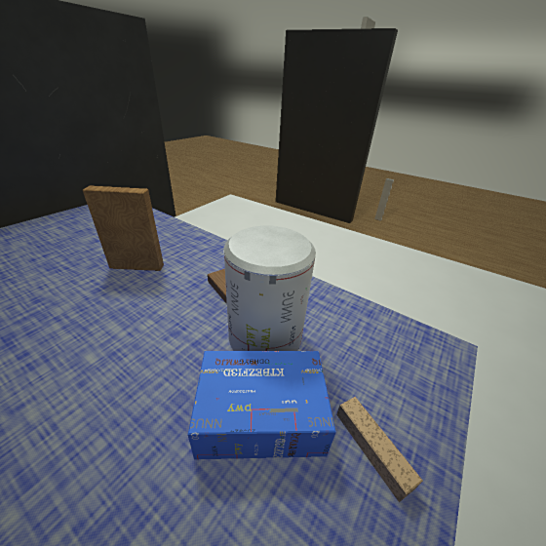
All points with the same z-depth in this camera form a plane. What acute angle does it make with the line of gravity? 35 degrees
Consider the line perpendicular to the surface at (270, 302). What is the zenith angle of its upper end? 90 degrees
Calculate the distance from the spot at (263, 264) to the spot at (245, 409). 9.8 centimetres
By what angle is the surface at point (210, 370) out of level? 0 degrees
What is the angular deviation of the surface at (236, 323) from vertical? 0 degrees
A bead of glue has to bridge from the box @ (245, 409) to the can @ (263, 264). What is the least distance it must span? 1.0 centimetres
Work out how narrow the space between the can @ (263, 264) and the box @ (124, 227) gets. 14.1 centimetres
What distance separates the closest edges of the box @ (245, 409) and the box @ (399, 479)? 1.4 centimetres
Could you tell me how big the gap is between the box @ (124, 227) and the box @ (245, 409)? 18.2 centimetres
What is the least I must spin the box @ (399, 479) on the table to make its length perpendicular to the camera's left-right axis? 30 degrees
